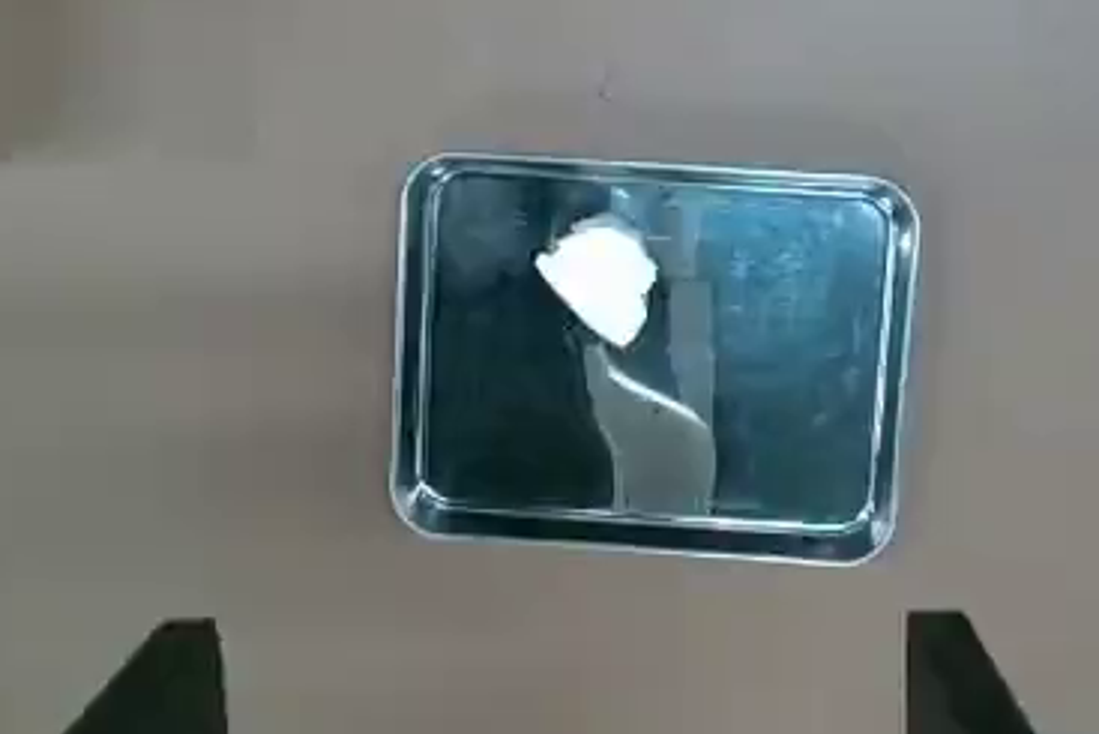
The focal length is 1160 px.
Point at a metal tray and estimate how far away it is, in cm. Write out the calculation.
Position in the image: (738, 432)
Edge pixels: (397, 342), (905, 372)
Apparent span = sqrt((905 - 397)^2 + (372 - 342)^2) = 509 px
Physical span ≈ 26.7 cm
Distance from the camera = focal length * physical span / apparent span = 1160 * 26.7 / 509 = 60.8 cm
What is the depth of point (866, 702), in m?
0.628
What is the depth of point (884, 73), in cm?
59.9
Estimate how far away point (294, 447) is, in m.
0.627
